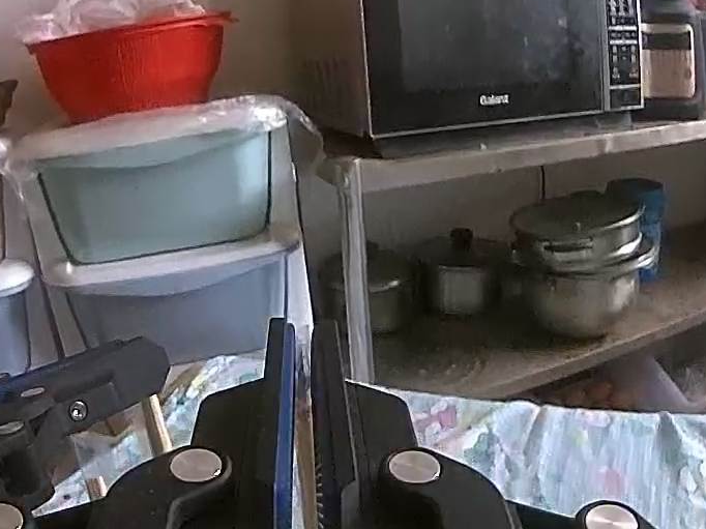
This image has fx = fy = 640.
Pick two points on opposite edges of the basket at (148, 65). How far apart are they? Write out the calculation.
Physical span ≈ 23.5 cm
Edge pixels: (45, 83), (220, 54)
Apparent span = √((220 - 45)² + (83 - 54)²) = 177 px
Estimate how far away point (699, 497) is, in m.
0.395
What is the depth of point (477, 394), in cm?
87.2
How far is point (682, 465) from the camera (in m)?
0.437
